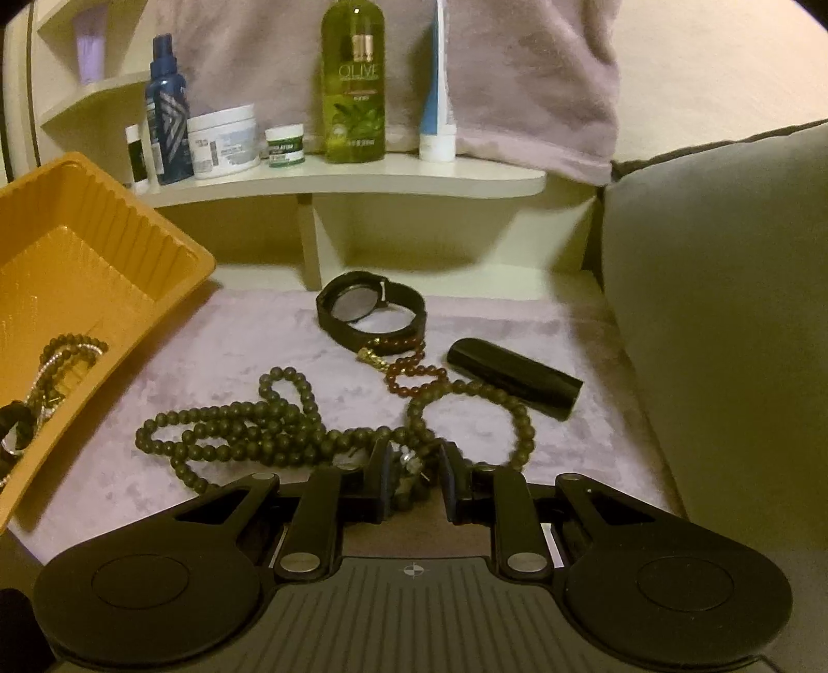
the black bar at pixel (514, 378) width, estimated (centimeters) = 2.2
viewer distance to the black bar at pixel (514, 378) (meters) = 0.205
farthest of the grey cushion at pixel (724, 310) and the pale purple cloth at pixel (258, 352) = pale purple cloth
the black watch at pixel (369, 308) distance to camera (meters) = 0.264
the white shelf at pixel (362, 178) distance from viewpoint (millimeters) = 239
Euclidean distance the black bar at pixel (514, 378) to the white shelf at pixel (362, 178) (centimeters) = 16.1
